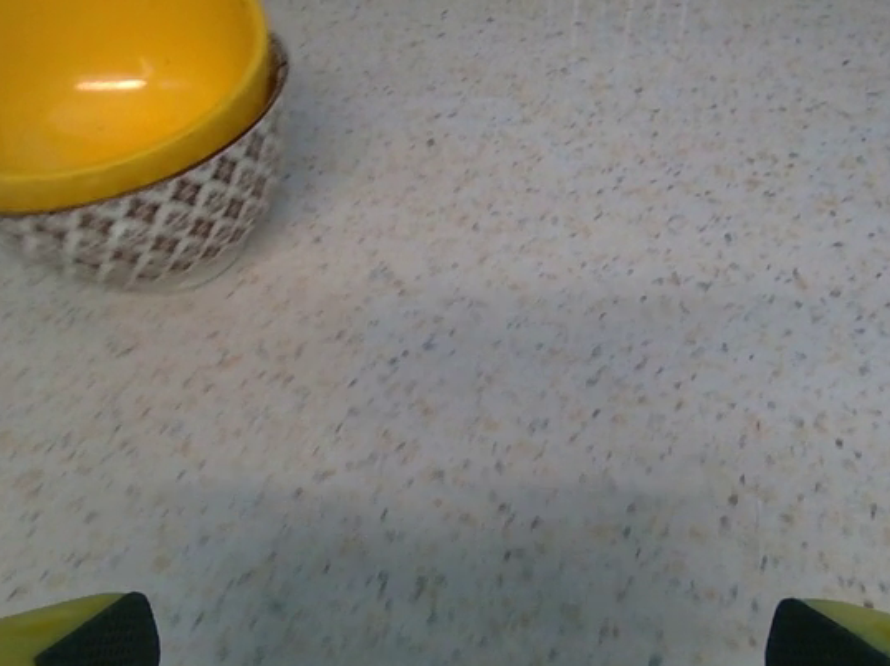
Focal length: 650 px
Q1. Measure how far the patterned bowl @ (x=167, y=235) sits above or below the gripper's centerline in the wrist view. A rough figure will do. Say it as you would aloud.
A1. up by three centimetres

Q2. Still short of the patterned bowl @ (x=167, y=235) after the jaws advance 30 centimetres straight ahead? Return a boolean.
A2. false

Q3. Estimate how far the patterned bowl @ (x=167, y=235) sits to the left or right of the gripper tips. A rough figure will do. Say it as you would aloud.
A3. left by nine centimetres

